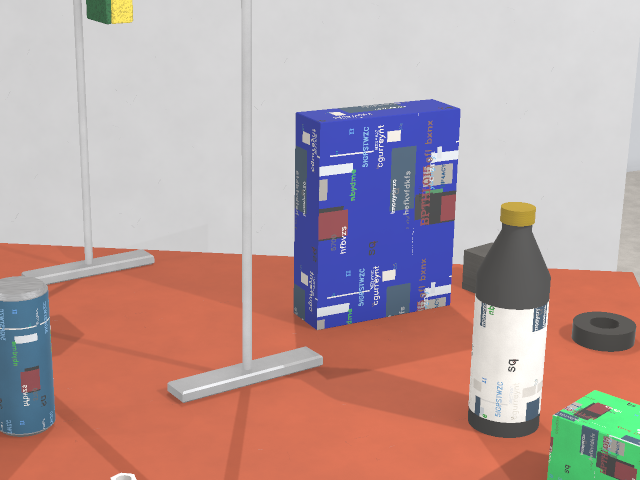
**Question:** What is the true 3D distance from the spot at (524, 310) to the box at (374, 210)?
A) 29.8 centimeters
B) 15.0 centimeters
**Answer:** A)

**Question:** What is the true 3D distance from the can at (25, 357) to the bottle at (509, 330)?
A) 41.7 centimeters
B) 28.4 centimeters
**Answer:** A)

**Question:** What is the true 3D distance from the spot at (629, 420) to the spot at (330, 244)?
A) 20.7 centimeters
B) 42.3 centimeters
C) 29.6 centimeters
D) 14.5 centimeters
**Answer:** B)

